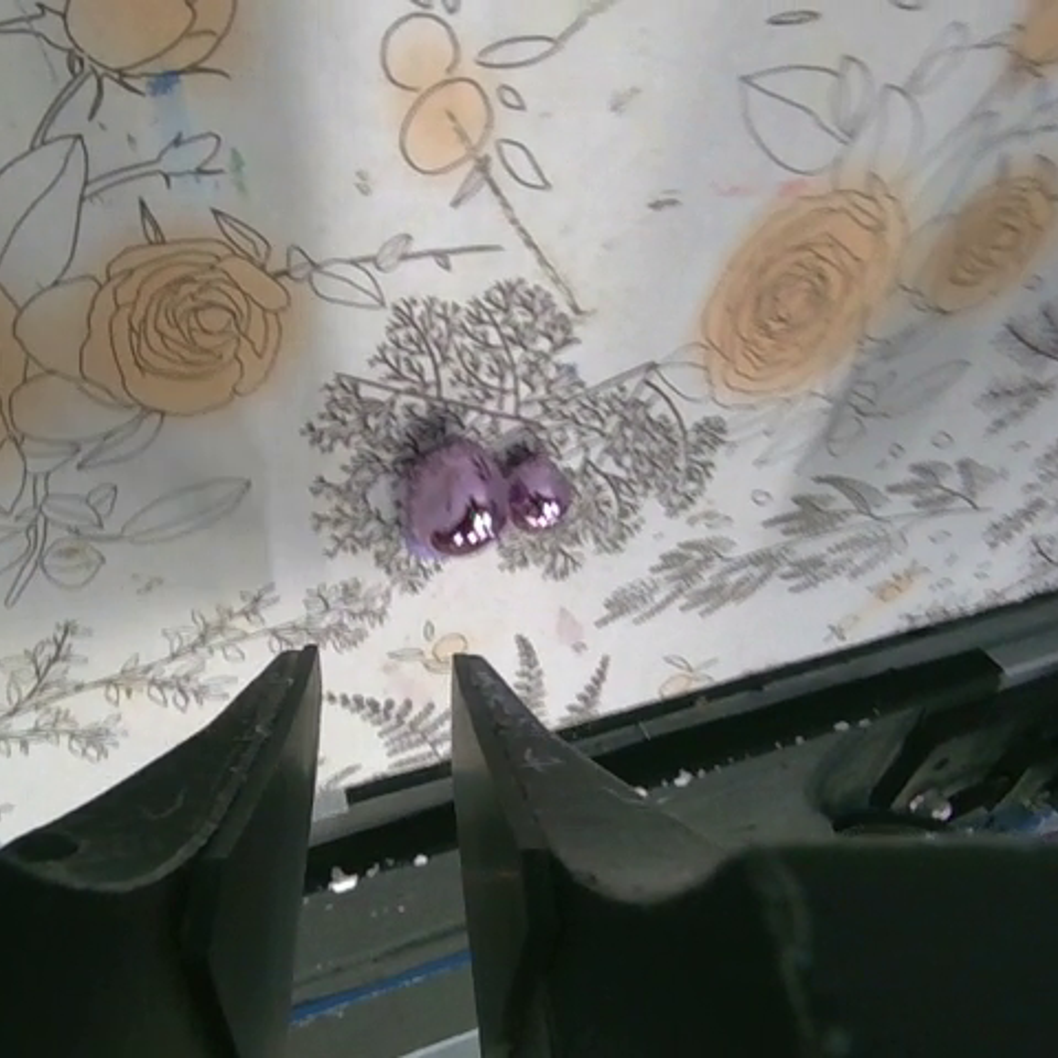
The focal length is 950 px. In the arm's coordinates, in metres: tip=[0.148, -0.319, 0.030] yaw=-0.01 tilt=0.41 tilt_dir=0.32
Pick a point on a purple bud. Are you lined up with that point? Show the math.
Purple bud: pixel (448, 490)
Where the gripper would land: (331, 567)
Error right in the picture ≈ 0.019 m
Error up in the picture ≈ 0.015 m
Picture right, in the arm's axes = (cos(yaw), sin(yaw)) = (cos(-0.01), sin(-0.01)) = (1.000, -0.010)
Picture up, in the arm's axes = (-sin(yaw), cos(yaw)) = (0.010, 1.000)
Move = error right * picture right + error up * picture up = 0.019 * (1.000, -0.010) + 0.015 * (0.010, 1.000) = (0.019, 0.015) m
New position = tip + move = (0.148, -0.319) + (0.019, 0.015) = (0.167, -0.304) m
Distance to move = sqrt(0.019^2 + 0.015^2) = 0.024 m
Lined up (within 0.02 m)? 0.024 >= 0.02, so no
